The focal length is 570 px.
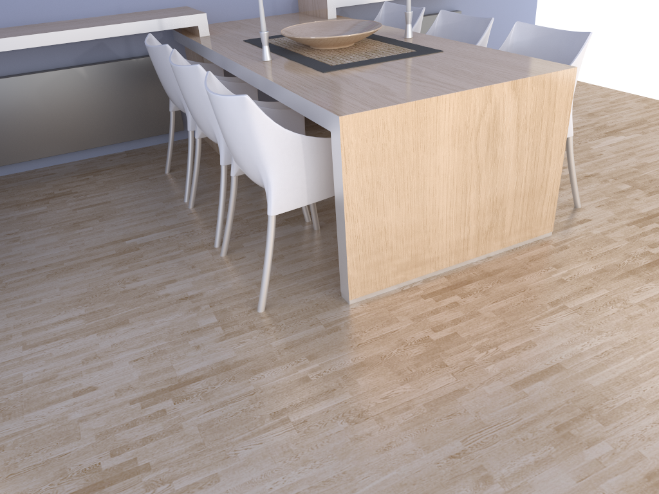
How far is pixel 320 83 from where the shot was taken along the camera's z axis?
7.06 ft

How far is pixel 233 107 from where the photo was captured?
186 cm

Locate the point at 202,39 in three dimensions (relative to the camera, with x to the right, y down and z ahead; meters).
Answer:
(-0.71, -1.16, 3.20)

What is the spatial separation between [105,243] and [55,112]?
4.19 feet

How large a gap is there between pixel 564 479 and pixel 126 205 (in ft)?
8.07

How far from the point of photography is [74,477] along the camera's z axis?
1.52 metres

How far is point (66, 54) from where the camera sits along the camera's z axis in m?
3.43

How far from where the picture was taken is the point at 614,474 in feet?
4.69

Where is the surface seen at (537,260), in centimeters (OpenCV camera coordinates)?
(85, 5, 232)

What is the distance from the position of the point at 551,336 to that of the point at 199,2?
2.99 m

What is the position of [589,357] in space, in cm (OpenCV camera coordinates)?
(82, 35, 180)

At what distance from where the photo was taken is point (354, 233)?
6.55 feet

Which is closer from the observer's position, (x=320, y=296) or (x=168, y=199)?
(x=320, y=296)

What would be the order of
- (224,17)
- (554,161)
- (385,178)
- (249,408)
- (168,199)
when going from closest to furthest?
(249,408)
(385,178)
(554,161)
(168,199)
(224,17)

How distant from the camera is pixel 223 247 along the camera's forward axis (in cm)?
249

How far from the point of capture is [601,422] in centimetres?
158

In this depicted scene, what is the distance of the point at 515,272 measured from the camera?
2.25 m

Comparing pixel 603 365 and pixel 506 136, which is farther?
pixel 506 136

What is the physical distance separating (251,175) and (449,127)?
2.35 feet

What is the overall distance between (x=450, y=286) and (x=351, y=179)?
621 millimetres

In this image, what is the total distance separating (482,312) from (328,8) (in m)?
2.36

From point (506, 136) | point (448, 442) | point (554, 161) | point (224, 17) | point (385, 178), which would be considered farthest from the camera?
point (224, 17)
